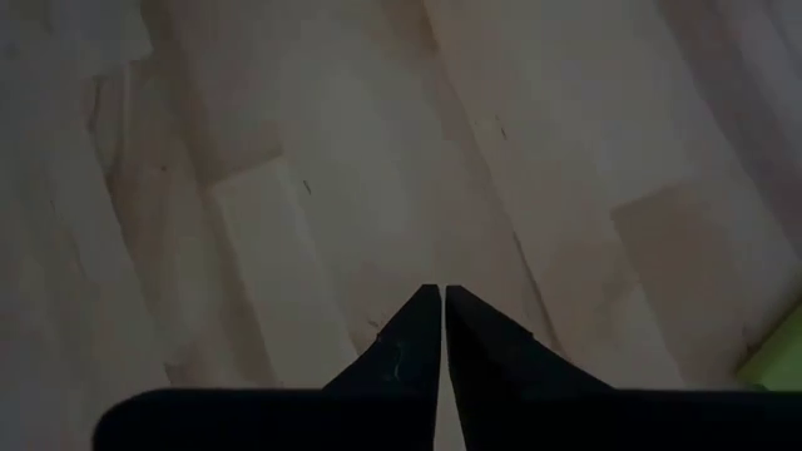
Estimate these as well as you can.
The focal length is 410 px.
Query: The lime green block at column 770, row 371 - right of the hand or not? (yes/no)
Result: Yes.
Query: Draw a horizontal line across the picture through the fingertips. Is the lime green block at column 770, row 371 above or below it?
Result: Below.
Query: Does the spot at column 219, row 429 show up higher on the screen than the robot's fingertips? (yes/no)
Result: No.
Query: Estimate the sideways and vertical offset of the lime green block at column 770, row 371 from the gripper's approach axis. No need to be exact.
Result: Right 14 centimetres, down 6 centimetres.
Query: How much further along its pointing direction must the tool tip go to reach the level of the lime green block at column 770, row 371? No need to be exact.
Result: 4 centimetres.
